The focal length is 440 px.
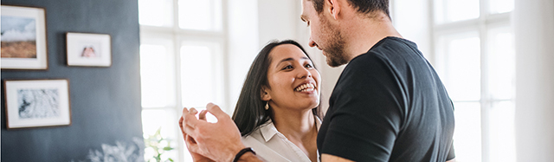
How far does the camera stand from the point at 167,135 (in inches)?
163

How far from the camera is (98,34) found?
3455mm

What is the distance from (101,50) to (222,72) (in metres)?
1.27

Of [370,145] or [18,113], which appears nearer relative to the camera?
[370,145]

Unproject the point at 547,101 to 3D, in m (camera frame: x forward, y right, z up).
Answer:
(2.65, 1.64, -0.13)

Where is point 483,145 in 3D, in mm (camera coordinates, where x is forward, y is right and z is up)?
(3438, 1625, -504)

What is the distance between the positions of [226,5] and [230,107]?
3.40 ft

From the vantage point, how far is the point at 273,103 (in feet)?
6.12

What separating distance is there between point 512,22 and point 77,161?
323cm

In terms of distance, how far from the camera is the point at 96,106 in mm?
3443

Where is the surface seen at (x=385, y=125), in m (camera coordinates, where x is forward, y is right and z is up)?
(0.81, 0.20, -0.08)

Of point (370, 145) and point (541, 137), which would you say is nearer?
point (370, 145)

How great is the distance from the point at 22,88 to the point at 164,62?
127cm

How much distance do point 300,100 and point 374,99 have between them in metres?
0.97

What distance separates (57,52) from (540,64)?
3332mm

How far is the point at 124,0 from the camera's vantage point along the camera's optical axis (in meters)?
3.63

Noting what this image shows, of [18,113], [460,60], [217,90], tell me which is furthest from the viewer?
[217,90]

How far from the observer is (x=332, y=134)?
83cm

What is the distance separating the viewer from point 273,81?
1815 millimetres

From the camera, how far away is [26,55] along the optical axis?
10.4 feet

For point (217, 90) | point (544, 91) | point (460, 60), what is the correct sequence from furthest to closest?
point (217, 90) > point (460, 60) > point (544, 91)

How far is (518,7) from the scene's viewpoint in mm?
2699

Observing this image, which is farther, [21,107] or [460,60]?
[460,60]
